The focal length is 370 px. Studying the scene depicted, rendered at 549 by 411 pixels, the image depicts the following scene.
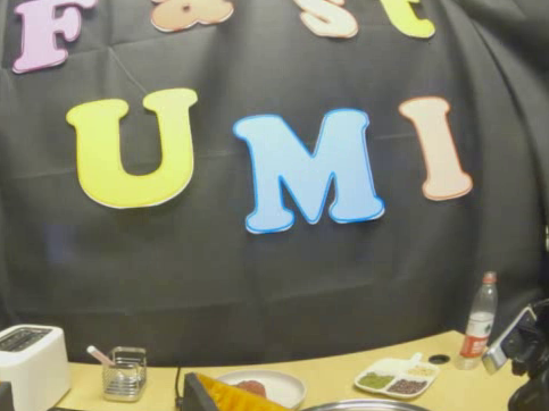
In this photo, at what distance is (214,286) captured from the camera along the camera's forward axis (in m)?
0.868

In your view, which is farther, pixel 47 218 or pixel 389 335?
pixel 389 335

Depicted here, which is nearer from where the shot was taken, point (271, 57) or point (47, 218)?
point (47, 218)

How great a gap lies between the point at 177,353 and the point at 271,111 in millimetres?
747

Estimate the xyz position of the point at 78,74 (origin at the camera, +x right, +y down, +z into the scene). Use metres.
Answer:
(-0.524, -0.442, 0.871)

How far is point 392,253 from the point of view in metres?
0.975

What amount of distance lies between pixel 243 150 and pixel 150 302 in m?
0.491

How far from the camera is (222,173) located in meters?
0.900

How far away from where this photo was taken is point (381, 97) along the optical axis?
1034mm

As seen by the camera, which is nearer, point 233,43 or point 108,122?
point 108,122

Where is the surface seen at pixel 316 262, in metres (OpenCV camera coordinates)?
(0.115, 0.159, 0.926)

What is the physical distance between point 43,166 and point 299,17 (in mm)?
946

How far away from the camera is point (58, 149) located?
82.2 centimetres

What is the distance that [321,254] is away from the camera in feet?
3.051

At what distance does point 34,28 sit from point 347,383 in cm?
143.6

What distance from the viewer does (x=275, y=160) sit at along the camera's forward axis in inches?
36.53

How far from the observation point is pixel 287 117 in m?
0.961

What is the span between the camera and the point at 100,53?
89.5cm

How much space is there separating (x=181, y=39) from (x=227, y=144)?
0.399 meters

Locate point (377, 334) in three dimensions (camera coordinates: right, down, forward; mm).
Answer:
(328, 385, 951)

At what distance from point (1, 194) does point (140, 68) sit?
570 millimetres
